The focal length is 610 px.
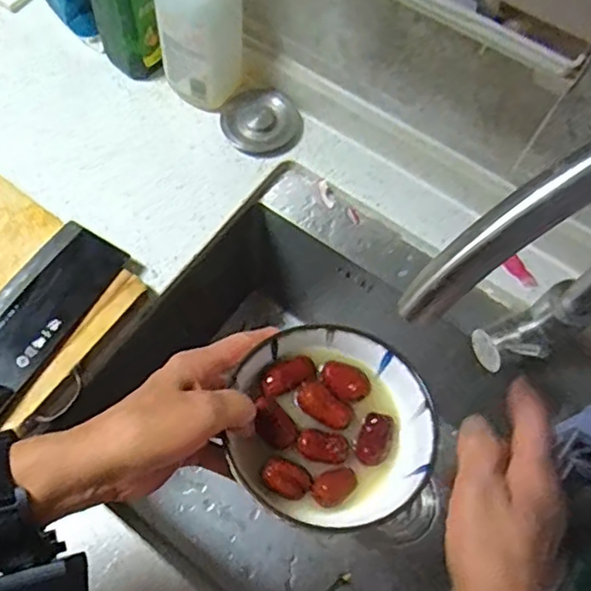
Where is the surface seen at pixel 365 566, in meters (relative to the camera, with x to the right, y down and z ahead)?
(0.080, 0.319, 0.711)

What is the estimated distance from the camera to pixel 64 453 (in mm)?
328

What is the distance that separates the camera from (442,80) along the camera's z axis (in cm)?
61.3

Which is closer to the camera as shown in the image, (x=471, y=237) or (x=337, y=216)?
(x=471, y=237)

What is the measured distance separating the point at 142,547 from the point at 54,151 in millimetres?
438

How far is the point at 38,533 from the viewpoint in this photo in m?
0.324

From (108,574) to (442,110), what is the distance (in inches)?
20.72

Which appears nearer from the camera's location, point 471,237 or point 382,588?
point 471,237

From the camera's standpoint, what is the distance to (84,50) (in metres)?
0.722

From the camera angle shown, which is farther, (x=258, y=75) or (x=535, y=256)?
(x=258, y=75)

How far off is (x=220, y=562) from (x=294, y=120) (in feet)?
1.709

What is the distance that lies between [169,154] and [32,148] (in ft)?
0.507

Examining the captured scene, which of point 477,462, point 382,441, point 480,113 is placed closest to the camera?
point 477,462

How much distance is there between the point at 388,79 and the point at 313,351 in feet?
1.082

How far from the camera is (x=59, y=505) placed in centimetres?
32.8

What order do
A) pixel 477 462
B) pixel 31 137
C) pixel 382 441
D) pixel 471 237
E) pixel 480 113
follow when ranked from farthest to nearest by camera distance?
pixel 31 137
pixel 480 113
pixel 382 441
pixel 477 462
pixel 471 237

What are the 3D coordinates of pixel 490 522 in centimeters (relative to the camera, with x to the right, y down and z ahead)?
(10.8, 12.9, 35.3)

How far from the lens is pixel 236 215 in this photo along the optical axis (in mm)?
664

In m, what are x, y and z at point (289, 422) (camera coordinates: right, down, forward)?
(-0.005, 0.088, 0.419)

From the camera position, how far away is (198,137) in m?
0.691

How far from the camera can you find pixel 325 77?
2.207 ft

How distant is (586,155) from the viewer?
0.289 metres

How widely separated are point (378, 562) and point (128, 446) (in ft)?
1.580
